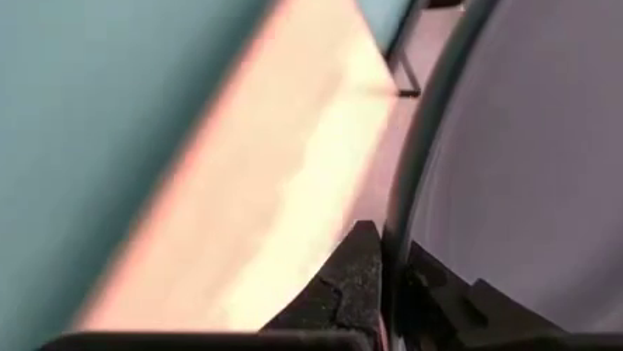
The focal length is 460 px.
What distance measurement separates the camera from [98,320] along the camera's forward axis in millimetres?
251

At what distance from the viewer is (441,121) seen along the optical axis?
91 millimetres

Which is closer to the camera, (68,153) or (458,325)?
(458,325)

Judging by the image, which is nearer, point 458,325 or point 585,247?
point 458,325

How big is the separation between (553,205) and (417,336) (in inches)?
3.29

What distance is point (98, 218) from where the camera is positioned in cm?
29.1

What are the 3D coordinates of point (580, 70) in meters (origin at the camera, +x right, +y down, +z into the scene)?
(0.074, -0.029, 0.121)

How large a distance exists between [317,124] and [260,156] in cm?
7.8

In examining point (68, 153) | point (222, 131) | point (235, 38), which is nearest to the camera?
point (68, 153)

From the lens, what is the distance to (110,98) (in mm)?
284

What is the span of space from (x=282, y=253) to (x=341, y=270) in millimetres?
305

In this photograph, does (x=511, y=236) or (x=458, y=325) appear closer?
(x=458, y=325)

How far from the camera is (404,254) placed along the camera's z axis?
0.287 ft

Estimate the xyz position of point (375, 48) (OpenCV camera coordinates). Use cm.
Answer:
(6.6, -13.0, 46.1)

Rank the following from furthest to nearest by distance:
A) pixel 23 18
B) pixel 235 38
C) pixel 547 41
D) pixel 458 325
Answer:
pixel 235 38 > pixel 23 18 > pixel 547 41 > pixel 458 325

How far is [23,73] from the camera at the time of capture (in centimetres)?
24.3

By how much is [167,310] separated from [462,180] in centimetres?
22.7

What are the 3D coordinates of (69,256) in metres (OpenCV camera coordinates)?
(-0.144, 0.048, 0.281)

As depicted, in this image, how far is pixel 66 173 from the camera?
0.888 feet

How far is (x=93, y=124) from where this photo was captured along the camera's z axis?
0.914 ft

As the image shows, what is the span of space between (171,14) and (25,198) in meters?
0.146

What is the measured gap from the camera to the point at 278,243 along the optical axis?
0.374m

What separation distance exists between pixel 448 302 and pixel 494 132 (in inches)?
2.55
